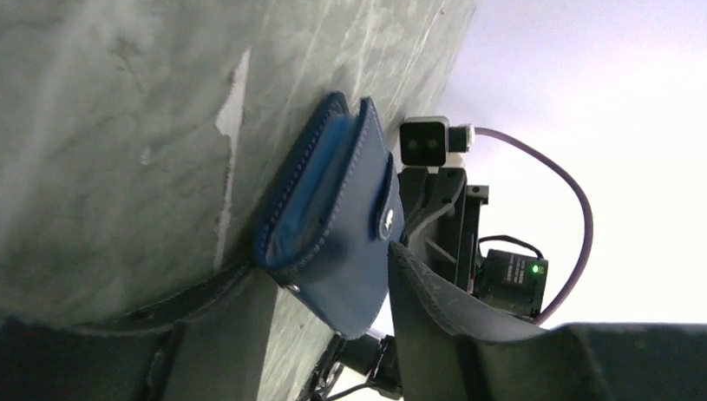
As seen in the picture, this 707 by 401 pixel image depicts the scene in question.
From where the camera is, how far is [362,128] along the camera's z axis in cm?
14.3

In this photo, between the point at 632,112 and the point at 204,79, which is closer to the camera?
the point at 204,79

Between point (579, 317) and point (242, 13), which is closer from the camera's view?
point (242, 13)

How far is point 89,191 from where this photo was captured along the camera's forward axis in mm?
60

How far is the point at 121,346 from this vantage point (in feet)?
0.148

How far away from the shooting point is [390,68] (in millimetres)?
220

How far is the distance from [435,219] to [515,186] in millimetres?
511

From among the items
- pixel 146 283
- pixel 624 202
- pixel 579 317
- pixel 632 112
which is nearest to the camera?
pixel 146 283

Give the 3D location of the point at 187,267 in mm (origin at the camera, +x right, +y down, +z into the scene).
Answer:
(-44, 18, 99)

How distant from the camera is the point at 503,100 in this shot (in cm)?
67.0

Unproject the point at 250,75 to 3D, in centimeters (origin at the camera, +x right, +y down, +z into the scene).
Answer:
(-2.5, -3.0, 9.0)

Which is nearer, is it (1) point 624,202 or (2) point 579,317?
(1) point 624,202

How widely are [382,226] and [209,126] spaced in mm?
105

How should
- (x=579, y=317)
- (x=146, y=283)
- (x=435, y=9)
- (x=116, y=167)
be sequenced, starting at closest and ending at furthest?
(x=116, y=167) → (x=146, y=283) → (x=435, y=9) → (x=579, y=317)

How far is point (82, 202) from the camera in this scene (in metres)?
0.060

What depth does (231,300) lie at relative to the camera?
87 millimetres

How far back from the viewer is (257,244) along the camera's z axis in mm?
122

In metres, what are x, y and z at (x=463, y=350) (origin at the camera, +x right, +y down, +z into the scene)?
(0.016, 0.021, 0.053)

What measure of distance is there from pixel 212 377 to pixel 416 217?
0.192m

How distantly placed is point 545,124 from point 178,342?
721 millimetres

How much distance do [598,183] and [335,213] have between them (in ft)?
2.290

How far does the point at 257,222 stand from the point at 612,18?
68.3 centimetres

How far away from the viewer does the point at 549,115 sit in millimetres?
654
